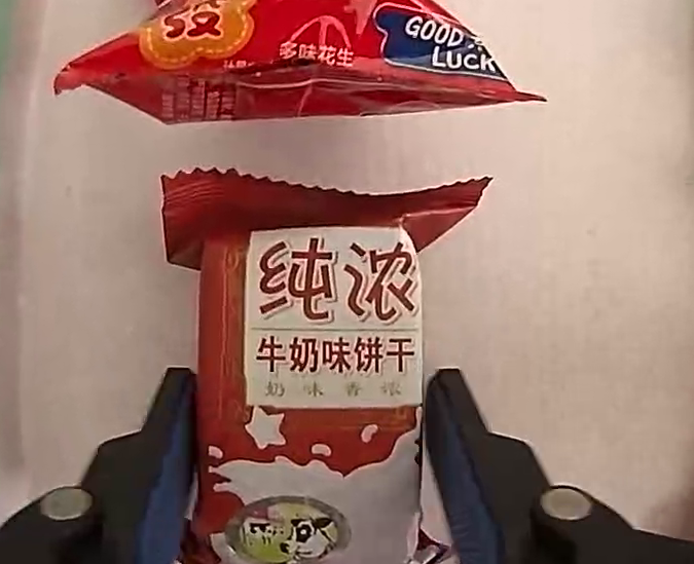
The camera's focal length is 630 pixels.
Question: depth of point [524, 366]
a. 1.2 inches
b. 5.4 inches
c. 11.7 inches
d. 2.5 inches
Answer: b. 5.4 inches

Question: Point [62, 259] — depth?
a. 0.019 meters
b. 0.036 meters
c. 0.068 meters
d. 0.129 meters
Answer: d. 0.129 meters

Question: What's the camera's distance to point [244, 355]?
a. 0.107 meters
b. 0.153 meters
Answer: a. 0.107 meters

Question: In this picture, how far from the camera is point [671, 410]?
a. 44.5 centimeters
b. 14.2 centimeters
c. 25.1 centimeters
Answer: b. 14.2 centimeters

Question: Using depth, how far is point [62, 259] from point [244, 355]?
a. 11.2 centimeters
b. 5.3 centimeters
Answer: b. 5.3 centimeters

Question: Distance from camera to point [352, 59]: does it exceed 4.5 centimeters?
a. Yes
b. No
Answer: a. Yes

